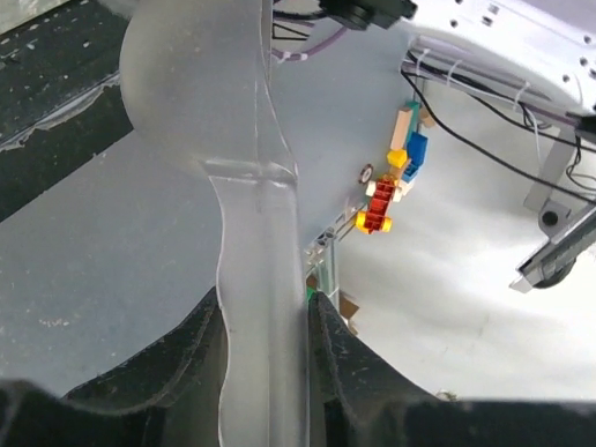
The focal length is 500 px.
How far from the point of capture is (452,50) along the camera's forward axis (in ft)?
2.520

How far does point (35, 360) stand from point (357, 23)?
43.8 cm

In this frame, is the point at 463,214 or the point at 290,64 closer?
the point at 290,64

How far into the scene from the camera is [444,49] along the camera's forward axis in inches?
30.60

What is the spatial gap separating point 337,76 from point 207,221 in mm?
263

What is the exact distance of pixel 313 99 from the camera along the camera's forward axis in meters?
0.651

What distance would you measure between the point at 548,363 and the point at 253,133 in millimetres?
1471

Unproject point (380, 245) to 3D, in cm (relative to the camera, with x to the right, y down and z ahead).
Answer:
(25.3, 6.8, 153.4)

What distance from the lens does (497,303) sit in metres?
1.364

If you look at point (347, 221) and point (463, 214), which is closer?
point (347, 221)

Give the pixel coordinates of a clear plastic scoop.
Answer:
[210,61]

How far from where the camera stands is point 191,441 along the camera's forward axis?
0.259 ft

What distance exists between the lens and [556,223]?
78.3 centimetres

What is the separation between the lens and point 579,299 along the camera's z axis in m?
1.157

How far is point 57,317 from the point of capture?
0.477m

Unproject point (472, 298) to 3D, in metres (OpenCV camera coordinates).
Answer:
(0.499, 0.215, 1.420)

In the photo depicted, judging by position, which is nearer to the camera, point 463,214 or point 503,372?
point 463,214

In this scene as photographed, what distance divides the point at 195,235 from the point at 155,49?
430mm
